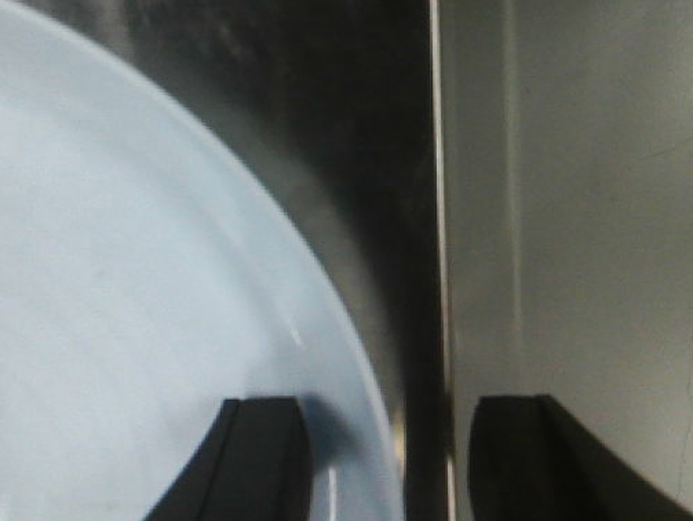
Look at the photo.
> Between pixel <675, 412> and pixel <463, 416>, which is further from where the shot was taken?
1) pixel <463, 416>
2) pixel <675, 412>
2
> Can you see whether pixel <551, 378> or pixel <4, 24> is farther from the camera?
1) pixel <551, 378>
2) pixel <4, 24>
1
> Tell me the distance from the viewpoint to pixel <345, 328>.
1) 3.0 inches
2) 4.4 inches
2
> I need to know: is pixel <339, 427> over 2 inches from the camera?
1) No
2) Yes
2
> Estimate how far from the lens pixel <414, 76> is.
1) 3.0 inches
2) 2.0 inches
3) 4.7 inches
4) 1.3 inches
3
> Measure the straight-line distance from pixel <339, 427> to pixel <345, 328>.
0.7 inches
